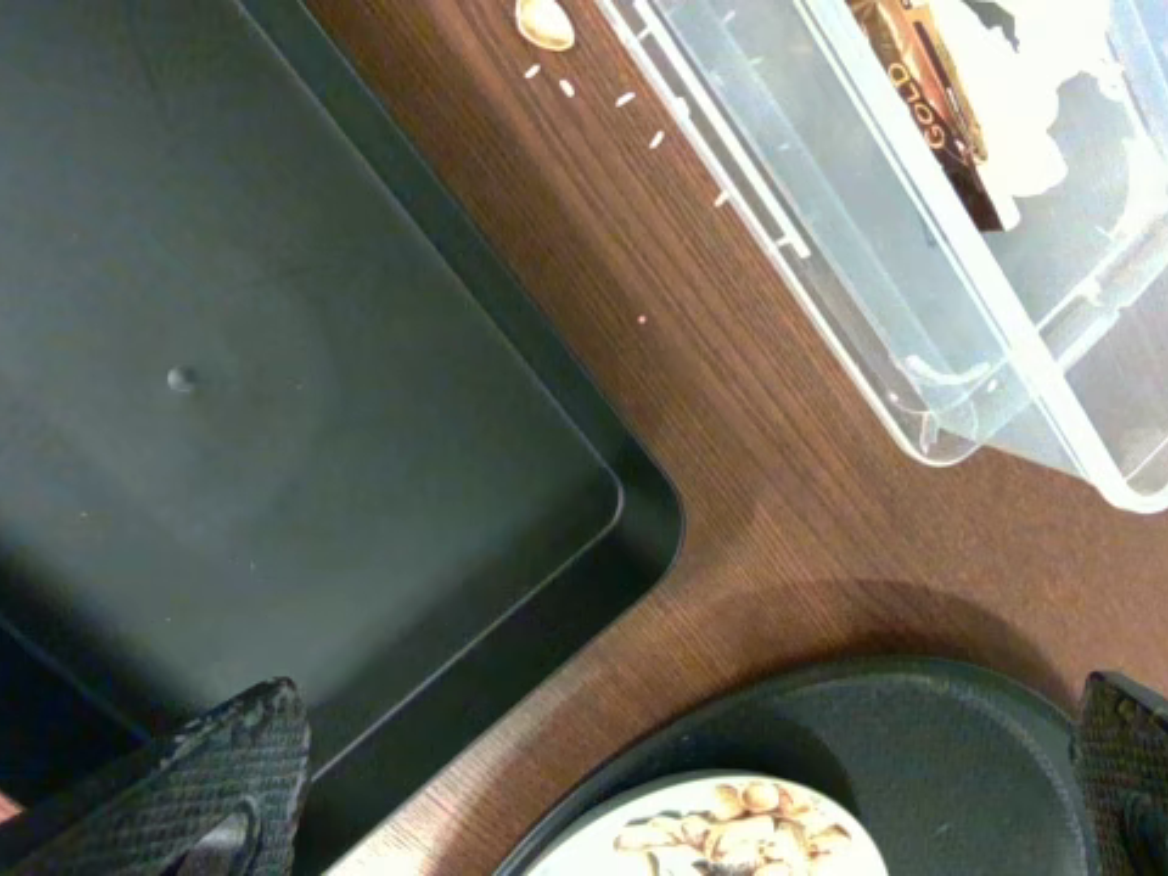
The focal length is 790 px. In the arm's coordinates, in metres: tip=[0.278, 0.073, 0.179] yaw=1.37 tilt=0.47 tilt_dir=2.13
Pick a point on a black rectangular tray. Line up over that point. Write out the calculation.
Black rectangular tray: at (288, 470)
Where the gripper would land: (502, 466)
Error right in the image ≈ -0.066 m
Error up in the image ≈ 0.002 m
Image right, in the arm's axes = (cos(yaw), sin(yaw)) = (cos(1.37), sin(1.37)) = (0.199, 0.980)
Image up, in the arm's axes = (-sin(yaw), cos(yaw)) = (-0.980, 0.199)
Move = error right × image right + error up × image up = -0.066 × (0.199, 0.980) + 0.002 × (-0.980, 0.199) = (-0.015, -0.064) m
New position = tip + move = (0.278, 0.073) + (-0.015, -0.064) = (0.263, 0.009) m
Length of the move = √((-0.015)² + (-0.064)²) = 0.066 m
Lined up before moving (within 0.02 m)? 0.066 ≥ 0.02, so no
